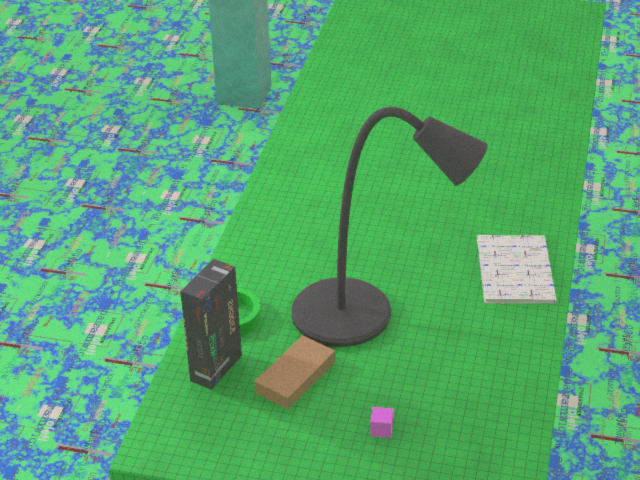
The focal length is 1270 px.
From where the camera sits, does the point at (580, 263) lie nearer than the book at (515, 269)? no
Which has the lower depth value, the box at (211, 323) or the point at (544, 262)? the box at (211, 323)
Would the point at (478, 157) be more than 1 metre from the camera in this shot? yes
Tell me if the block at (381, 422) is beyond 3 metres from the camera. no
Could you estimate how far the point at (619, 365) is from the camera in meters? approx. 3.25 metres
